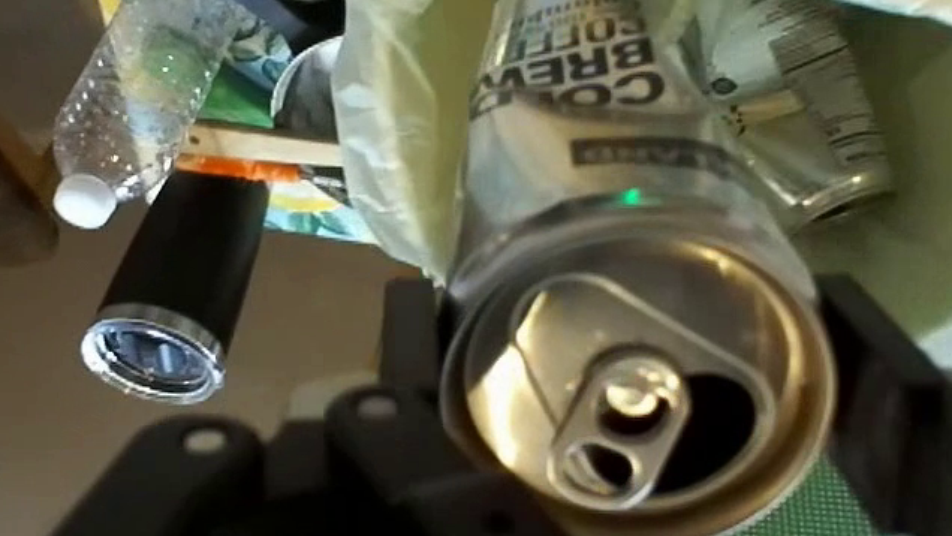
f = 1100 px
Does the black tumbler surpass 11 centimetres in width? Answer yes or no.
No
Depth-wise, which is further back, the silver can at pixel [641, 382] or the black tumbler?
black tumbler
Give an estimate of the overall length of the black tumbler. In cm, please. Just the number.
15.1
